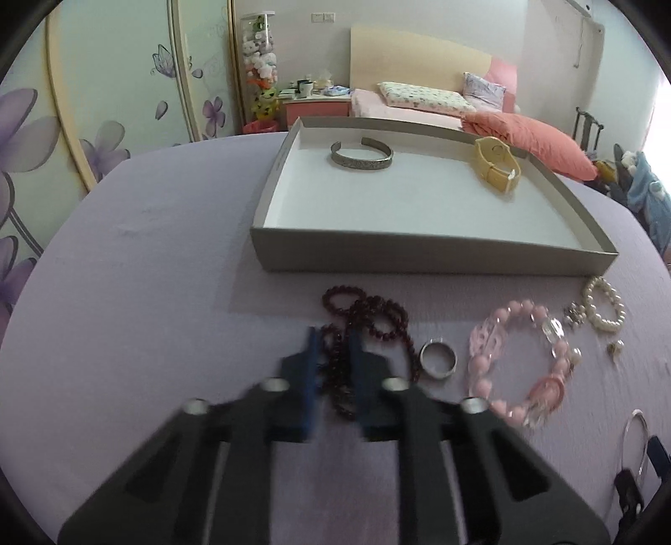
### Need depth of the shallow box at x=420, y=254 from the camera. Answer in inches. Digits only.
5.5

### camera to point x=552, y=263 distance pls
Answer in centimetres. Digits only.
14.1

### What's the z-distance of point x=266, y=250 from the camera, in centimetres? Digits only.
14.1

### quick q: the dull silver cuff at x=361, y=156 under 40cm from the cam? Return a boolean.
True

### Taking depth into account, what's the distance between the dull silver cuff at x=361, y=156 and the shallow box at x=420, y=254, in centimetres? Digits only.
16.1

